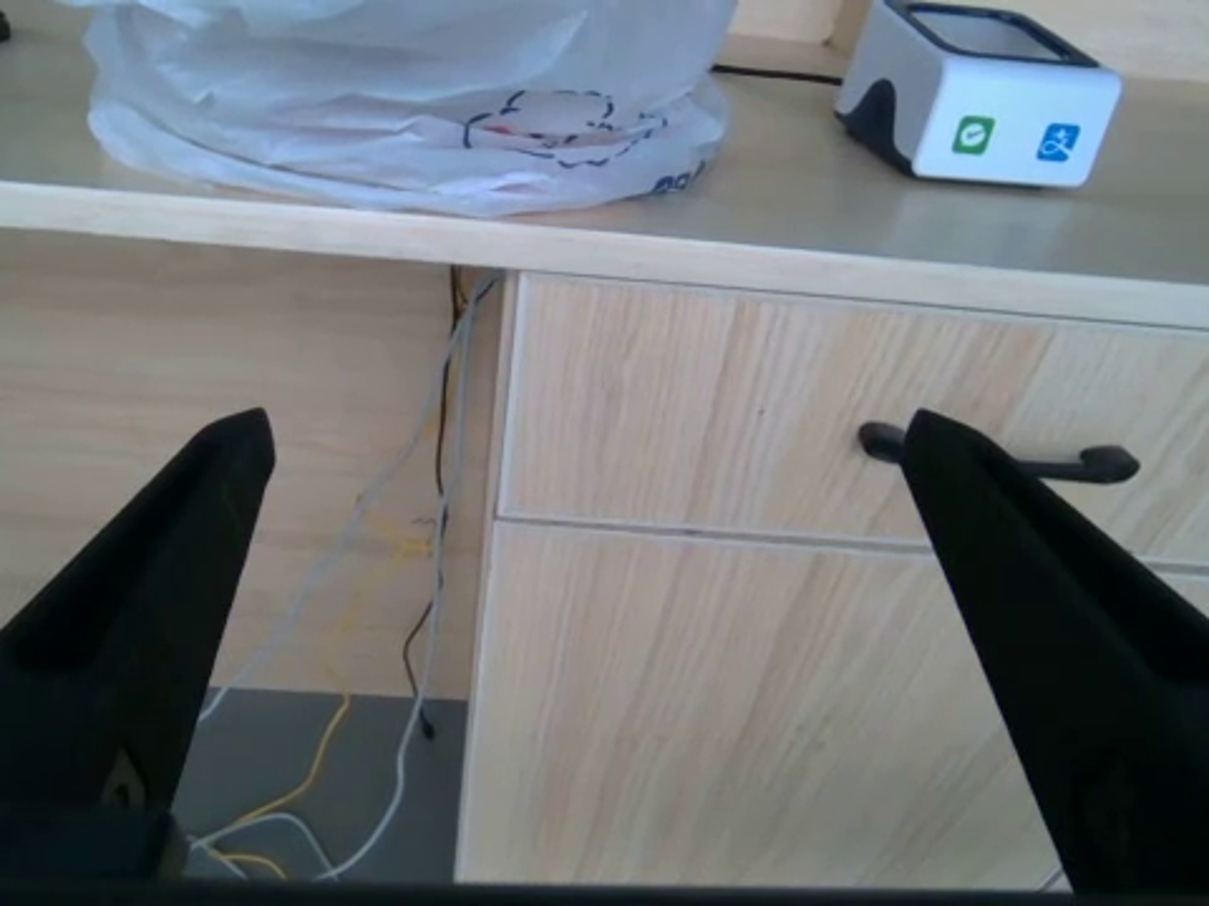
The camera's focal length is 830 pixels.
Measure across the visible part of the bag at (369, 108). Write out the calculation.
True size ≈ 25.7 cm
Edges: (91, 108), (726, 108)
Size in the image = 726 - 91 = 635 px
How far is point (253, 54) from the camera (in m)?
0.276
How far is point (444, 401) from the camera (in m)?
0.904
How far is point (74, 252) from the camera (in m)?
0.820
